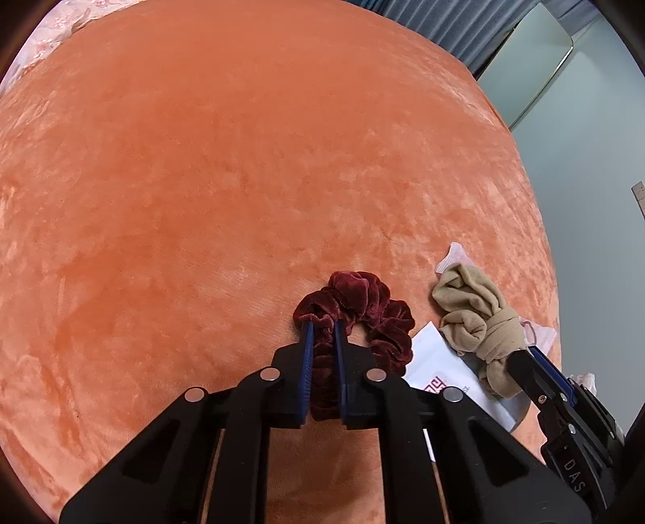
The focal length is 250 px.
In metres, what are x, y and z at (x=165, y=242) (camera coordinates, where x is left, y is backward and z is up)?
(0.096, -0.129, 0.012)

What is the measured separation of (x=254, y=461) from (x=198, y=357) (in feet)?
0.28

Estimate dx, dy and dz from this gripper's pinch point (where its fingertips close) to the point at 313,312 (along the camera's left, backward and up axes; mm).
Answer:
(5, -3, 7)

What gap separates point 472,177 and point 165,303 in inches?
14.03

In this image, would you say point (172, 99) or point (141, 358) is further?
point (172, 99)

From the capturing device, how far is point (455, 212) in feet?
0.76

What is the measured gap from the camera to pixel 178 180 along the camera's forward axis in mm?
146

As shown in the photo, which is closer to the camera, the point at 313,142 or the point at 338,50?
the point at 313,142

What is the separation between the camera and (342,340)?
10.3cm

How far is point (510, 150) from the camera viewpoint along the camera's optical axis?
422 mm

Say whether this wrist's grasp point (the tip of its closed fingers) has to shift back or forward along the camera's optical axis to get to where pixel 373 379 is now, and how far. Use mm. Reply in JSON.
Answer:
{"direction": "back", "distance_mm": 55}

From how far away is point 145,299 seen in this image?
4.48 inches

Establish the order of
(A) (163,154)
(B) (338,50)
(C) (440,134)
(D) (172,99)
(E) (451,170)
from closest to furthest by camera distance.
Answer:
1. (A) (163,154)
2. (D) (172,99)
3. (E) (451,170)
4. (C) (440,134)
5. (B) (338,50)

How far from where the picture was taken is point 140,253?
0.12 meters

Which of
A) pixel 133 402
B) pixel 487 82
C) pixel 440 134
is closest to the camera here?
pixel 133 402

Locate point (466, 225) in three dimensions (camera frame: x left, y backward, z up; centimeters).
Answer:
(-15.1, -22.9, 3.9)

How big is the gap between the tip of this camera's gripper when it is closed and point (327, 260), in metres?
0.05

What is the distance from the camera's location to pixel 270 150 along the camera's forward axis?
0.590ft

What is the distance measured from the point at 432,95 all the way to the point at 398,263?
1.275 ft

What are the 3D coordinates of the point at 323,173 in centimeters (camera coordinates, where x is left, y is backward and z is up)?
(-0.1, -18.8, 7.0)

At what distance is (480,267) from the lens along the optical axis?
0.21 m

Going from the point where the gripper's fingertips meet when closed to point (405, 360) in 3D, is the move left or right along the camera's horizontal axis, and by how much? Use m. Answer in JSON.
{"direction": "right", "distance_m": 0.047}

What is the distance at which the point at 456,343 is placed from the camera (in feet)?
0.51

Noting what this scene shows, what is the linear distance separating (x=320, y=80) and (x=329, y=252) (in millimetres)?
236

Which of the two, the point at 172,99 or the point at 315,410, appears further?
the point at 172,99

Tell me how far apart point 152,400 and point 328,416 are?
0.10 m

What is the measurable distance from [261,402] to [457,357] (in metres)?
0.16
